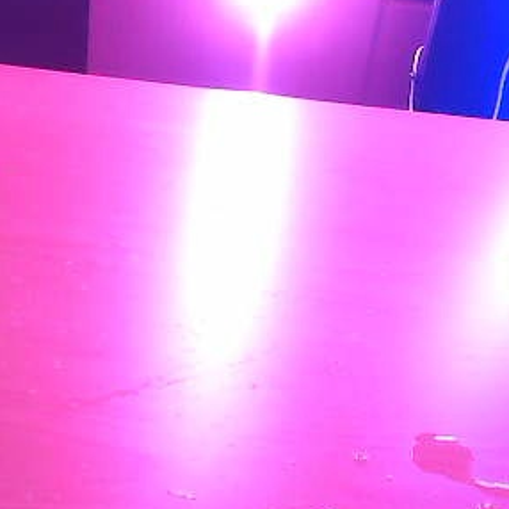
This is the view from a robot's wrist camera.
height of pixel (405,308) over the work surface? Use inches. 0.0 inches.
